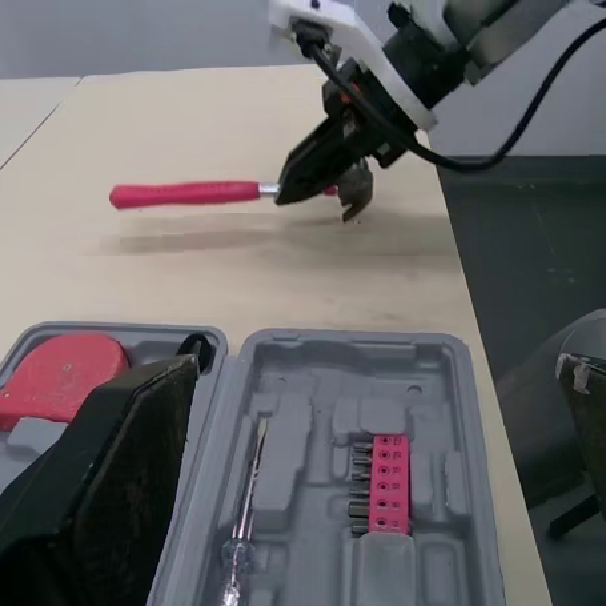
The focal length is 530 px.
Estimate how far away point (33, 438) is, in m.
0.243
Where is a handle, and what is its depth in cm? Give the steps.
Pixel: (127, 196)
Opposite edges: (109, 197), (258, 191)
Size in pixels = √((258 − 109)² + (197 − 191)²) = 149 px
Physical size ≈ 10.3 cm
Depth = focal length × physical size ÷ size in pixels = 530 × 10.3 ÷ 149 = 36.6 cm
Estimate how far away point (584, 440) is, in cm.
9.5
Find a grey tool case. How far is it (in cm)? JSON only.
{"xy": [330, 389], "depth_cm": 26.5}
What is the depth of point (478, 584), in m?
0.197
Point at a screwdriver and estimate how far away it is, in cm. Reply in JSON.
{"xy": [231, 589], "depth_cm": 19.7}
